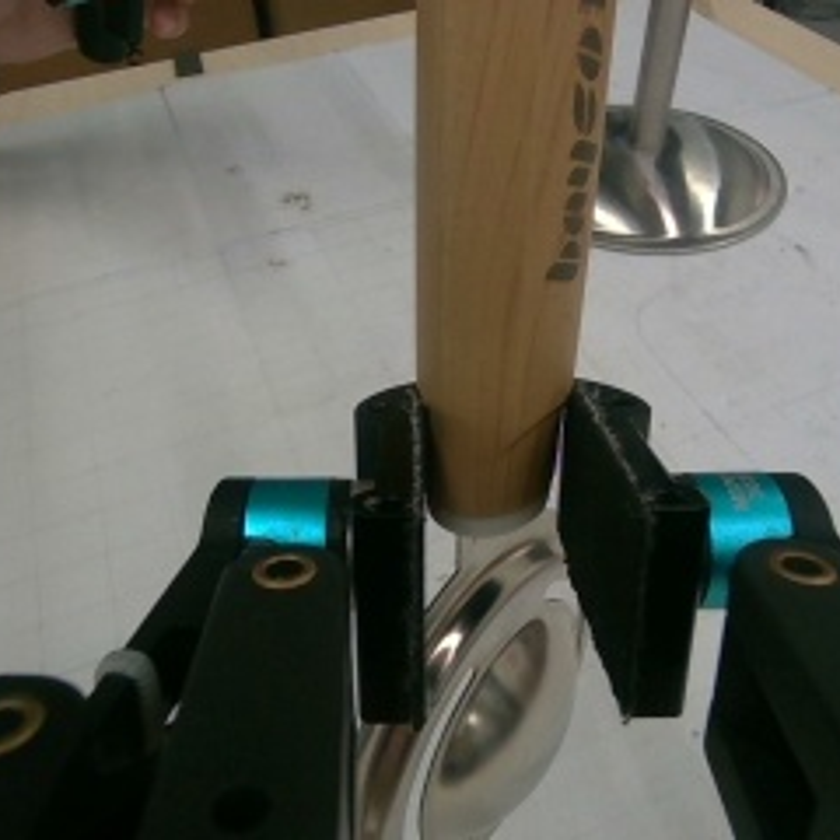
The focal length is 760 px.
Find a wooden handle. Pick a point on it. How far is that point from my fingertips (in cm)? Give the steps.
Where the fingertips would meet: pixel (475, 463), depth ~ 11.2 cm
Wooden handle: pixel (512, 54), depth ~ 8.1 cm
Ahead = object depth - fingertip depth = 8.1 - 11.2 = -3.1 cm
Right of the fingertips ~ 0.2 cm
Down from the fingertips ~ -4.6 cm
Straight-line distance = sqrt(ahead**2 + right**2 + down**2) = sqrt((-3.1)**2 + 0.2**2 + (-4.6)**2) = 5.6 cm
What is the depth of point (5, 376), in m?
0.323
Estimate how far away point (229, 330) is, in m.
0.337
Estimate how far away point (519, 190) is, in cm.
8.6
